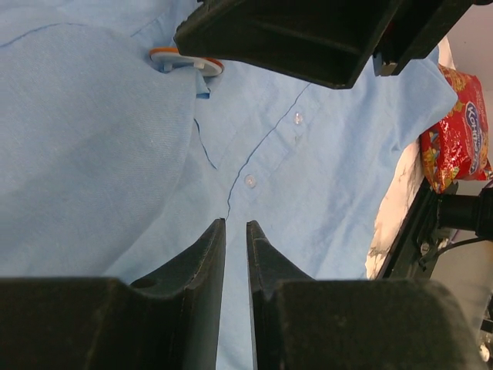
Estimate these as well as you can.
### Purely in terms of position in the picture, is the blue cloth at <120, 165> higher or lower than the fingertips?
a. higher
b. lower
a

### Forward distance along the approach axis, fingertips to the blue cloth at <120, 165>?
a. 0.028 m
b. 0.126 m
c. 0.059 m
a

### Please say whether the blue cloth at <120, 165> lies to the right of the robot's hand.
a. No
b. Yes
a

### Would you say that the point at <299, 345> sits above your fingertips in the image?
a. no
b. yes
a

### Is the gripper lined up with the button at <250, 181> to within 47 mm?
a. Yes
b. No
b

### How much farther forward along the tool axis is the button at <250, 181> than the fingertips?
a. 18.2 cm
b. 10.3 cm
b

